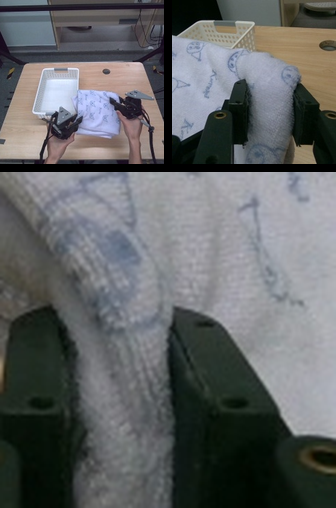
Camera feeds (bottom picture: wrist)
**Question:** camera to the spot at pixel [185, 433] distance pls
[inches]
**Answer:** The spot at pixel [185, 433] sits about 3.4 in away.

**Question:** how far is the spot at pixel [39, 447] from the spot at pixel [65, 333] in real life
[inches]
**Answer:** approx 1.0 in

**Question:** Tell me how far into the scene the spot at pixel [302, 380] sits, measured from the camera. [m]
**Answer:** About 0.147 m.

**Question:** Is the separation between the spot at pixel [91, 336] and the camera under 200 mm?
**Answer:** yes

